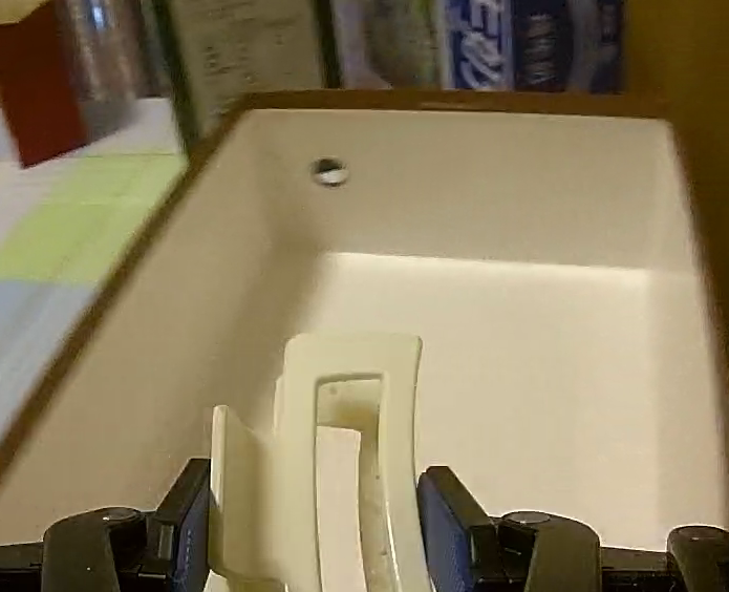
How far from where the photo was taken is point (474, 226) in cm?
47.2

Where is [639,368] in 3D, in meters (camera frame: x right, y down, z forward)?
(0.149, 0.039, 0.409)

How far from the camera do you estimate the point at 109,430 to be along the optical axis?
324 millimetres

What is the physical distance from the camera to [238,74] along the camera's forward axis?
529 millimetres

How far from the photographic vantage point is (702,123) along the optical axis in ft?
2.170

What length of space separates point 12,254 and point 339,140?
0.283m

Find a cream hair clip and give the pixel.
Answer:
(336,513)

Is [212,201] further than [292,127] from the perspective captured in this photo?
No

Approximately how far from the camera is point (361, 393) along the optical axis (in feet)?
0.521

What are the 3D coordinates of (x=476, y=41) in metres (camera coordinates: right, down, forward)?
(0.077, -0.172, 0.512)

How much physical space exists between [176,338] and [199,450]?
72 millimetres

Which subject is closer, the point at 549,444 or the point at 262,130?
the point at 549,444

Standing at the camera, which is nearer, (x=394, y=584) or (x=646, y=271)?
(x=394, y=584)

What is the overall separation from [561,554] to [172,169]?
585 millimetres

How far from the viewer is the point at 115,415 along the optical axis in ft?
1.084

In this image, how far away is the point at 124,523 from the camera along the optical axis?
97mm

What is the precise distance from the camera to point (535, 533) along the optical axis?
97mm

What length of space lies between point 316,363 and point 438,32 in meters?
0.459
